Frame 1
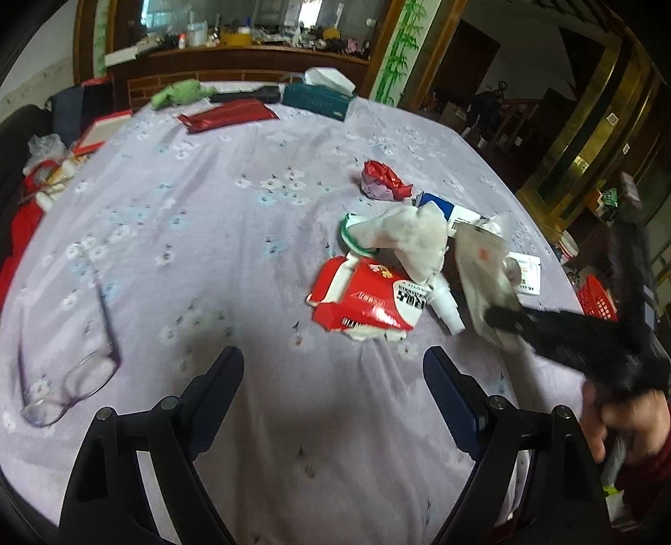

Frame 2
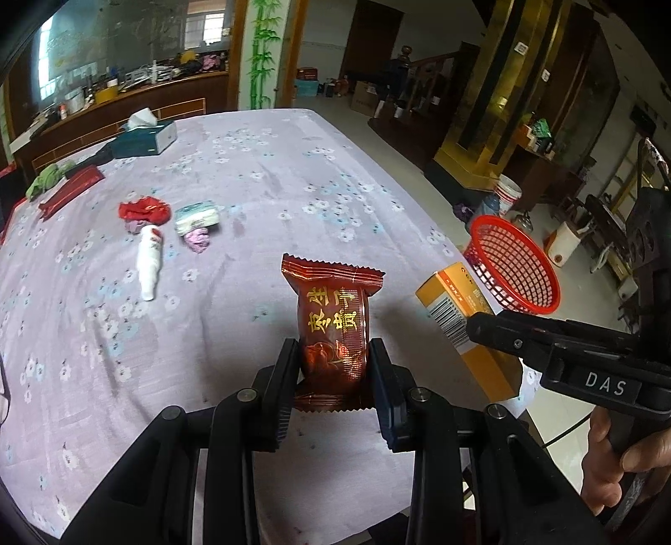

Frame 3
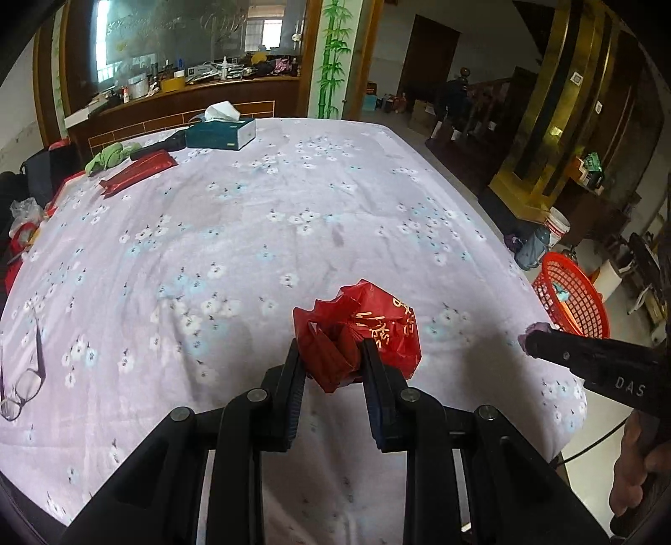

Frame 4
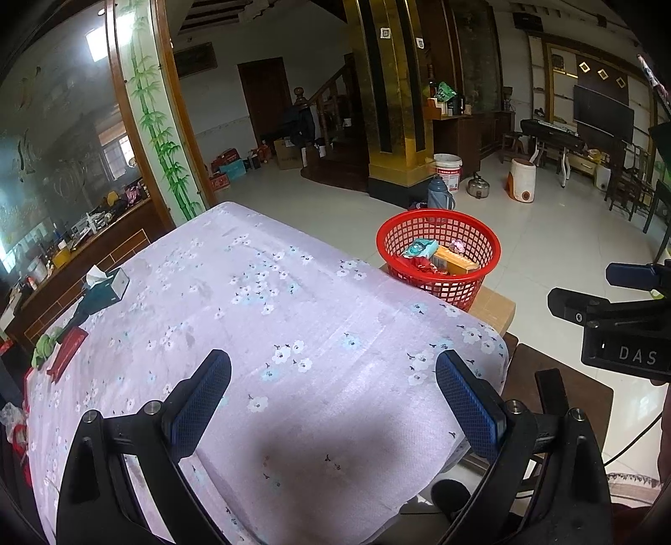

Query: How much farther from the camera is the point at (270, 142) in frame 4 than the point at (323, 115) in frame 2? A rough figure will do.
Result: 139 centimetres
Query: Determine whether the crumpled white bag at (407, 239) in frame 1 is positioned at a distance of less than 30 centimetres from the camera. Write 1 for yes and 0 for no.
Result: 1
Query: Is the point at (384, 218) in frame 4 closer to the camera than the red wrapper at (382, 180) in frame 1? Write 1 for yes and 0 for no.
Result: 0
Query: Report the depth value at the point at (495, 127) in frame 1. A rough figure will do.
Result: 243 centimetres
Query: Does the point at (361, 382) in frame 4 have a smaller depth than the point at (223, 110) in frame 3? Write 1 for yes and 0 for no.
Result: 1
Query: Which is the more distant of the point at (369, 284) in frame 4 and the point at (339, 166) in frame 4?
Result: The point at (339, 166) in frame 4
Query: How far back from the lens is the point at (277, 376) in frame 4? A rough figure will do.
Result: 29 centimetres
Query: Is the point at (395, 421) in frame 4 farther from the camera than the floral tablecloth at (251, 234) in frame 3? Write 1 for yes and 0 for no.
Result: 0
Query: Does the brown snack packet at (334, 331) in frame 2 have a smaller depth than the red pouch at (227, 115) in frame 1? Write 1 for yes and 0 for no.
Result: 1
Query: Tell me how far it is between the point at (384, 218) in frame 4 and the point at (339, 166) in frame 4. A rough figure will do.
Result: 113 centimetres
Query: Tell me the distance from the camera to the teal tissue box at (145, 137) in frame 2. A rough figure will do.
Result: 37 centimetres
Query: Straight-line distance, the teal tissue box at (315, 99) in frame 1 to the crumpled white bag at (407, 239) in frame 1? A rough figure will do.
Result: 42 centimetres
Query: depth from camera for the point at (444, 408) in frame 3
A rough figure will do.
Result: 7 centimetres
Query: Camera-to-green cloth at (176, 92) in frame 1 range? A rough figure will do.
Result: 35 centimetres
